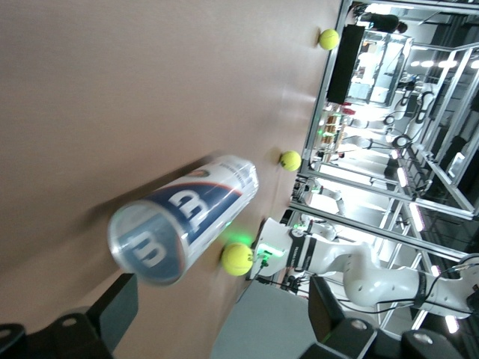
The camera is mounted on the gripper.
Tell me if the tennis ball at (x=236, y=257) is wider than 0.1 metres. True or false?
False.
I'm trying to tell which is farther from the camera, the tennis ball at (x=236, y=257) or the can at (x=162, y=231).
The tennis ball.
